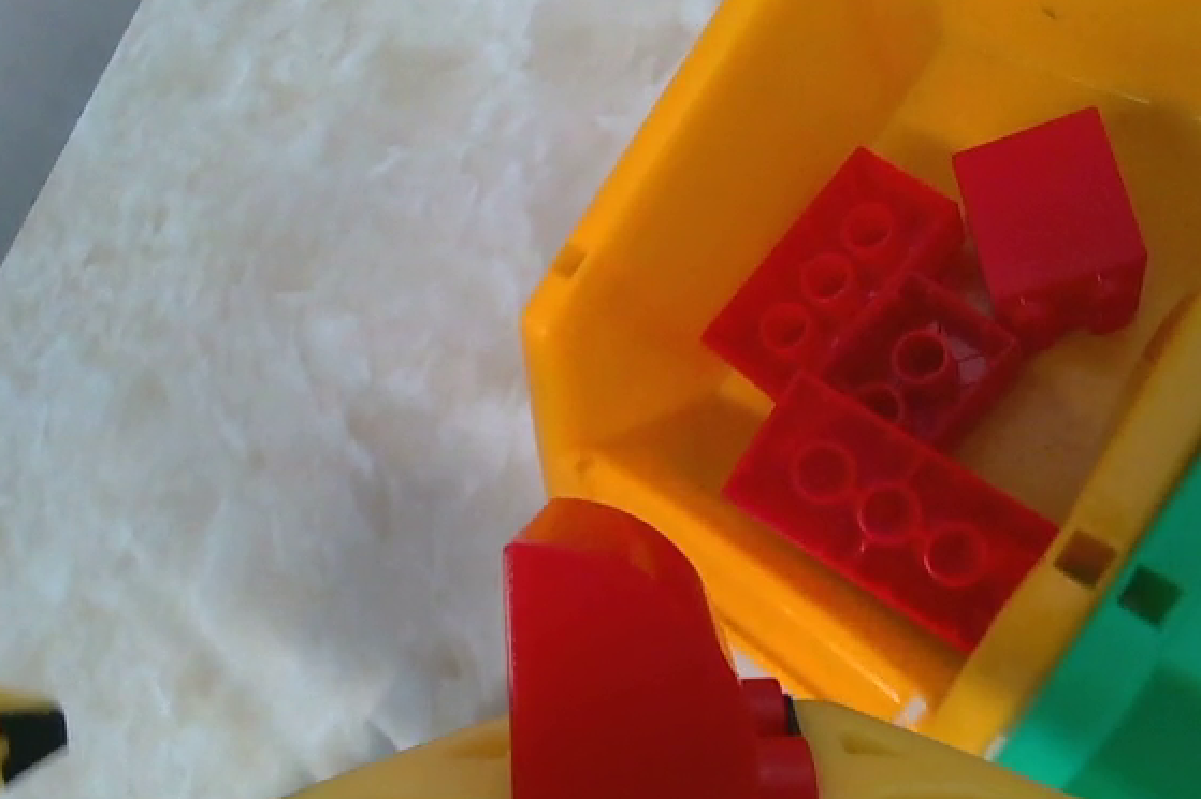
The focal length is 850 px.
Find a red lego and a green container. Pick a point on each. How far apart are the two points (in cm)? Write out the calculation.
Red lego: at (1047, 205), depth ≈ 18.4 cm
Green container: at (1152, 724), depth ≈ 18.0 cm
Gap in the image plane ≈ 11.4 cm
Depth gap = 18.4 - 18.0 = 0.4 cm
Straight-line distance = √(gap in the image plane² + depth gap²) = √(11.4² + 0.4²) = 11.4 cm
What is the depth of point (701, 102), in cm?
17.6
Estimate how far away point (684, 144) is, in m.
0.178
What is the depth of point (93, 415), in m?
0.375
